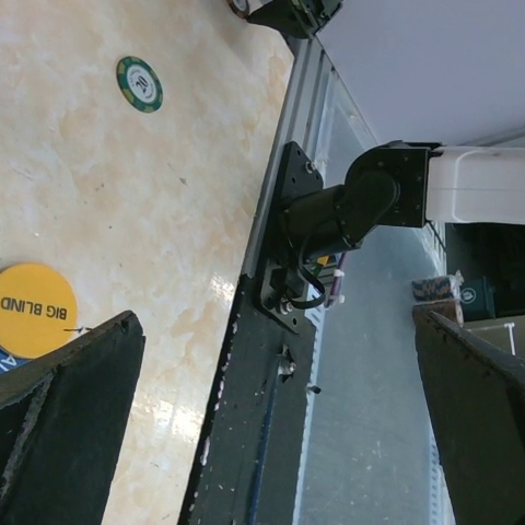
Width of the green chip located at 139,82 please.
39 mm
